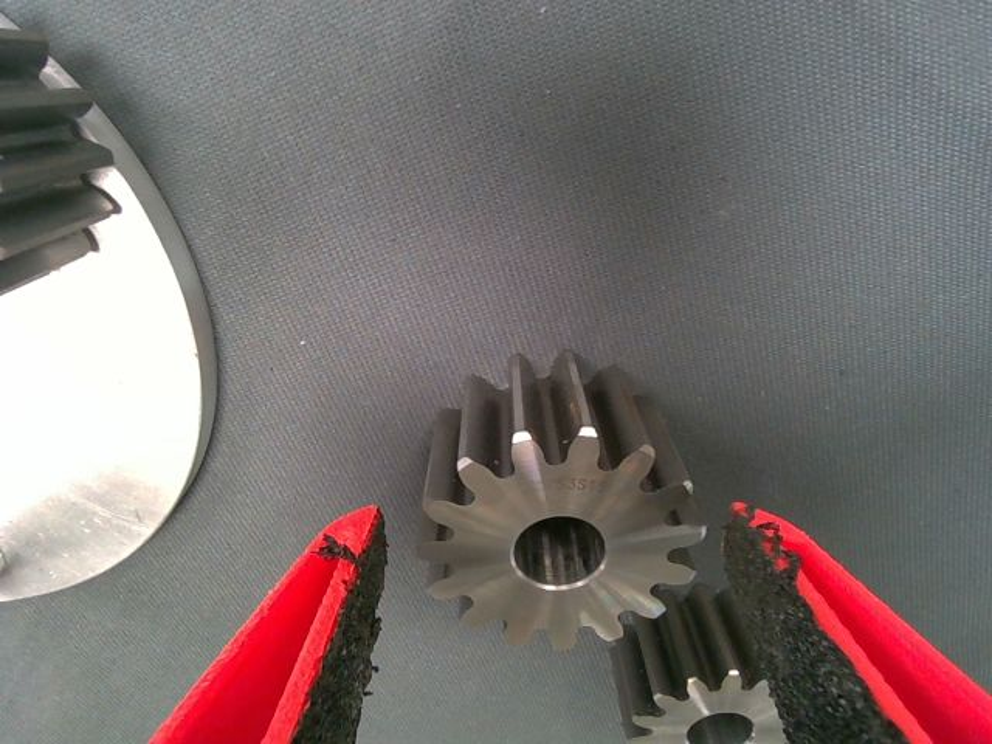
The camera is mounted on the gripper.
**Question:** If the round silver plate at <109, 371> were knocked straight sideways toward the closer of the photo's left and right edges, which edge would it head for, right or left?
**Answer:** left

**Question:** If the round silver plate at <109, 371> were pushed a little toward the left edge of the frame, would it get farther from the centre?
**Answer:** yes

